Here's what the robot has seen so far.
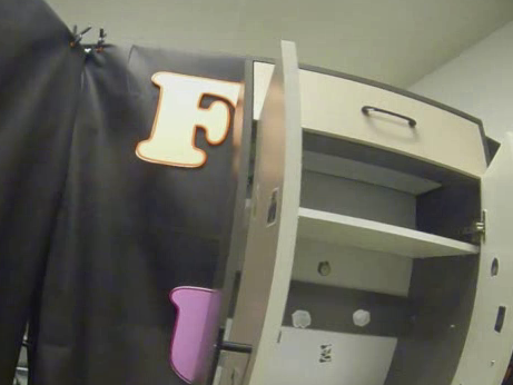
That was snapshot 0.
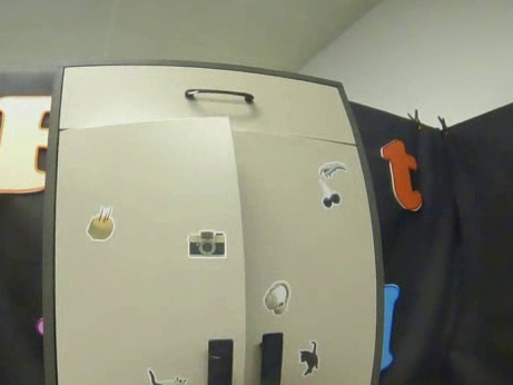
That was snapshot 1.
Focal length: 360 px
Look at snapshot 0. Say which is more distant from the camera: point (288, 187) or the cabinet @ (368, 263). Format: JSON {"result": "cabinet @ (368, 263)"}
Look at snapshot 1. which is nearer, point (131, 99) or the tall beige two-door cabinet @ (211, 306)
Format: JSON {"result": "tall beige two-door cabinet @ (211, 306)"}
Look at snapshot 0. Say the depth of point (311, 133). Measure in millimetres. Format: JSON {"result_mm": 615}
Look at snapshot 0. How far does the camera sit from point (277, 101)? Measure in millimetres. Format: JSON {"result_mm": 380}
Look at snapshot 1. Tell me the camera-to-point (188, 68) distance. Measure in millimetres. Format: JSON {"result_mm": 598}
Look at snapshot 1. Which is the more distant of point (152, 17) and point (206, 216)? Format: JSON {"result": "point (152, 17)"}
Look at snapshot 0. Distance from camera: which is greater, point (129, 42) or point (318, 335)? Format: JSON {"result": "point (129, 42)"}
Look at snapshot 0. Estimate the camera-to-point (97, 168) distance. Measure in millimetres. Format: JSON {"result_mm": 825}
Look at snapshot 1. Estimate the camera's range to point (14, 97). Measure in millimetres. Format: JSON {"result_mm": 762}
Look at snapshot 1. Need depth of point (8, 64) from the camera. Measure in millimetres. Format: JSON {"result_mm": 1981}
